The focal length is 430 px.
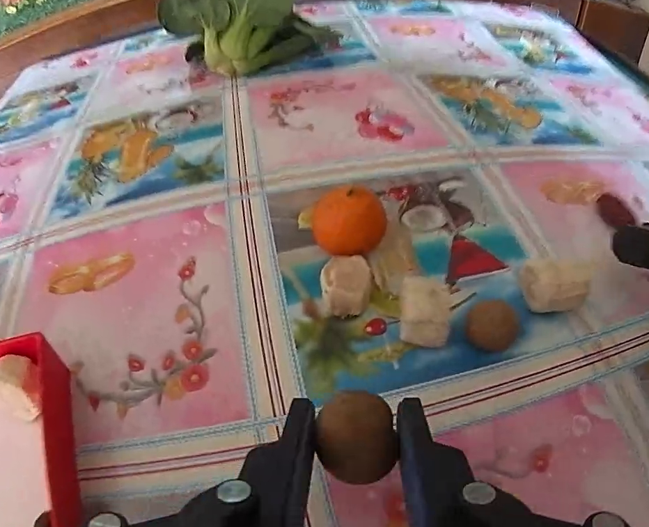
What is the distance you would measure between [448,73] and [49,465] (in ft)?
1.32

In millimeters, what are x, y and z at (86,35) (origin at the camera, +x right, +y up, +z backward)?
(-661, 645, -930)

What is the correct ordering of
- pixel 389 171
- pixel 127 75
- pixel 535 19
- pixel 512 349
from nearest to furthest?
pixel 512 349 → pixel 389 171 → pixel 127 75 → pixel 535 19

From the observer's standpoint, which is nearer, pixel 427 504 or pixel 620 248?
pixel 427 504

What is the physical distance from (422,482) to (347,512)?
64 millimetres

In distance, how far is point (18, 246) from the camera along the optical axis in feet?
0.72

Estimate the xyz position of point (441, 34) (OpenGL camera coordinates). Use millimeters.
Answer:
(127, 264, -426)

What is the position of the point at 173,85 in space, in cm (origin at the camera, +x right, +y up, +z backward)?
(-13.9, 16.5, -35.3)

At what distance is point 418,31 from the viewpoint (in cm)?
42.6

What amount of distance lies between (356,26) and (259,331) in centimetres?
39.4

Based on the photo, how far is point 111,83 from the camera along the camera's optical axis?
375mm

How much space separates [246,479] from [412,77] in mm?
348

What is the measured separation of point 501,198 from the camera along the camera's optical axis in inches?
9.13

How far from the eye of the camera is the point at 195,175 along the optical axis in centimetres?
25.2

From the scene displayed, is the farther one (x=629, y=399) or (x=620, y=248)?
(x=620, y=248)

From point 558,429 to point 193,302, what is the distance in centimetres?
16.6

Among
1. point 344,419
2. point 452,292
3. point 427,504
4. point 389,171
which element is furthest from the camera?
point 389,171

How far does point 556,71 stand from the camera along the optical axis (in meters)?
0.39

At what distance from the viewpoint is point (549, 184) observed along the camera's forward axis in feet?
0.80

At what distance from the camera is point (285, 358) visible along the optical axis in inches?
6.62

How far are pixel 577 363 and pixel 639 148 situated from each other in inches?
9.96

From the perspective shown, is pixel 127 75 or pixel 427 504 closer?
pixel 427 504

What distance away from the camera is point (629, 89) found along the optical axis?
383 mm
